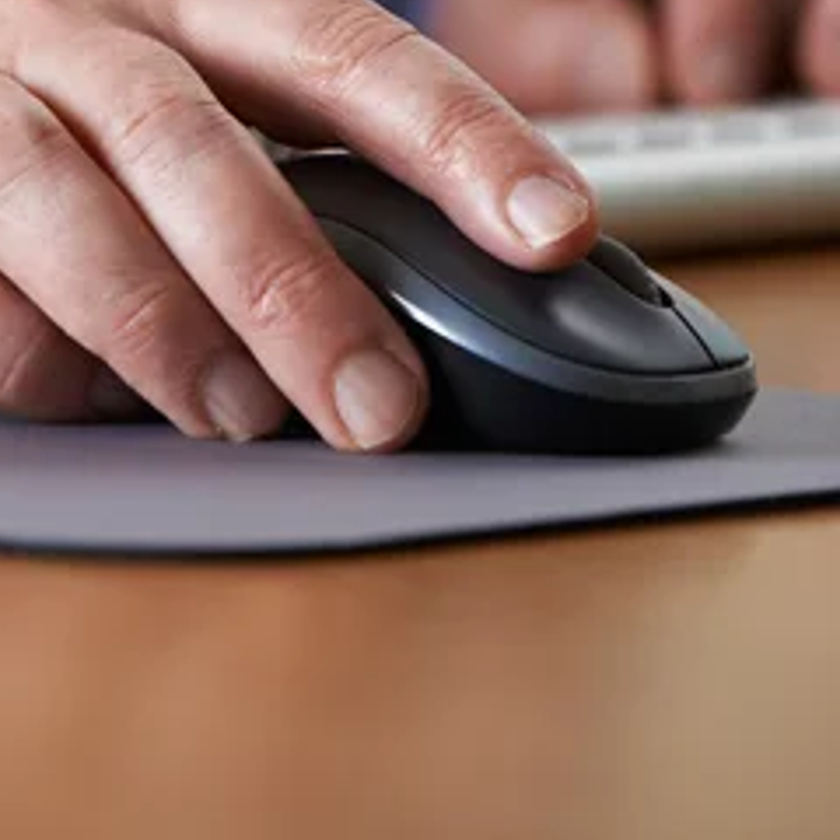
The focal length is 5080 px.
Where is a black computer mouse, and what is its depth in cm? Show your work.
Location: (533, 330)
Edges: (285, 173), (729, 428)
Apparent span = sqrt((729 - 285)**2 + (428 - 173)**2) = 512 px
Real span ~ 7.3 cm
Depth = focal length * real span / apparent span = 5080 * 7.3 / 512 = 72.4 cm
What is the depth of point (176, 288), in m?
0.735
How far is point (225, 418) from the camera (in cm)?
73.4
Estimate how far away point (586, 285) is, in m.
0.728
